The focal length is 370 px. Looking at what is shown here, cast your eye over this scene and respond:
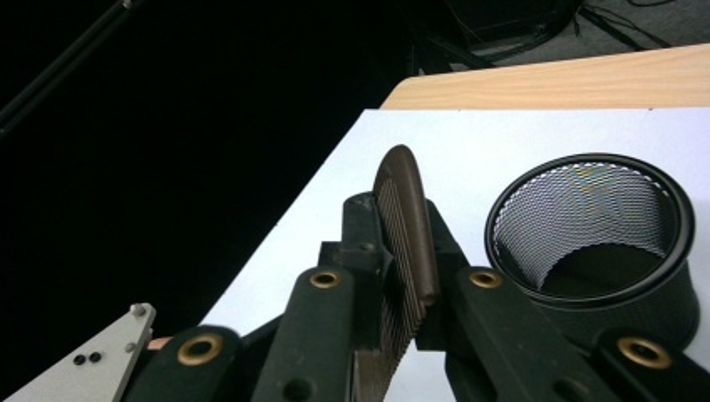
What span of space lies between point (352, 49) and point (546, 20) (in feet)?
2.520

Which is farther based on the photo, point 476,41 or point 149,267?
point 476,41

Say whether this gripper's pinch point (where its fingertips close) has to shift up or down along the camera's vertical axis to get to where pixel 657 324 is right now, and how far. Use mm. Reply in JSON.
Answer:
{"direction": "down", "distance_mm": 55}

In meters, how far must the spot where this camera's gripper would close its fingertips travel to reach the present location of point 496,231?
0.121

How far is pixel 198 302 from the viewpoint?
4.015 ft

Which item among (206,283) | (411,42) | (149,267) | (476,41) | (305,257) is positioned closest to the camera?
(305,257)

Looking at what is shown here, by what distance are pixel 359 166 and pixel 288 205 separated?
901mm

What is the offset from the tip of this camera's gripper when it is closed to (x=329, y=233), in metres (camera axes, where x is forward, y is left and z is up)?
(0.356, 0.041, -0.037)

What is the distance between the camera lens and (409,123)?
510mm

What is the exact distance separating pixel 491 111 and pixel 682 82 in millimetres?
165

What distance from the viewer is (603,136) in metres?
0.309

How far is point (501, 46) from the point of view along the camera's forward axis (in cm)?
155.4

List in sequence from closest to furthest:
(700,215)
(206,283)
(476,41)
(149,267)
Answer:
1. (700,215)
2. (149,267)
3. (206,283)
4. (476,41)

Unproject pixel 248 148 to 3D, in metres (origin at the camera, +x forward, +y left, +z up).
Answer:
(1.247, 0.362, 0.177)

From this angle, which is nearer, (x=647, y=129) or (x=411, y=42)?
(x=647, y=129)

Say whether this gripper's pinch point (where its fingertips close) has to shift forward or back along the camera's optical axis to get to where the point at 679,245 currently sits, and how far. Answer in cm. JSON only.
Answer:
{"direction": "forward", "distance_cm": 3.5}

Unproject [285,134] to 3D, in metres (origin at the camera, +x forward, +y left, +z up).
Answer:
(1.329, 0.251, 0.238)

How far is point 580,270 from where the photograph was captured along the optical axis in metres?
0.251

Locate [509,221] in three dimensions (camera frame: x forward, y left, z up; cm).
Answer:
(21.8, -9.4, -1.3)

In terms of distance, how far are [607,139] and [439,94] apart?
0.899 ft

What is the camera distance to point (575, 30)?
1.368 metres

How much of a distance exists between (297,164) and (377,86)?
1.699 ft

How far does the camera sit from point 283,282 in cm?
46.6

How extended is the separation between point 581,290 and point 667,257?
0.105 meters

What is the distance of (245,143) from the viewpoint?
1.235 meters

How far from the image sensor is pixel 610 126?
12.27 inches

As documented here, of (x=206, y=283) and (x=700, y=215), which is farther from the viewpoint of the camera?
(x=206, y=283)
